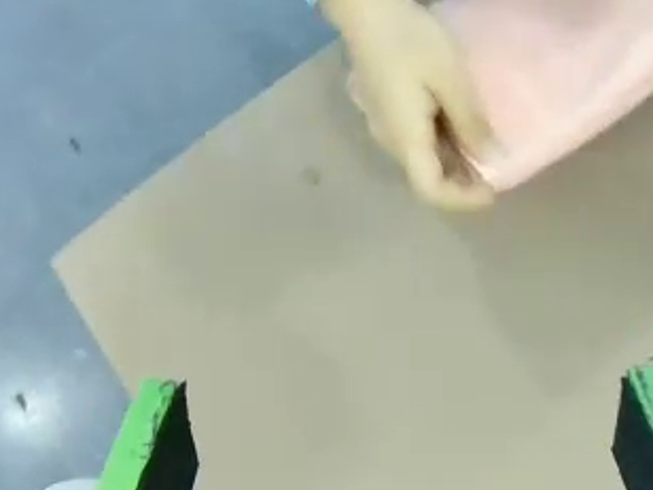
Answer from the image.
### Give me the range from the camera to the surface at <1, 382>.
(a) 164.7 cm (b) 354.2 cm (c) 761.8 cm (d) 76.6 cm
a

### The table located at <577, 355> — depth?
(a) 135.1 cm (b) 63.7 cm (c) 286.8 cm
b

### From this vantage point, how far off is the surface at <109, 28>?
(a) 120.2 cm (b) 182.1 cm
b

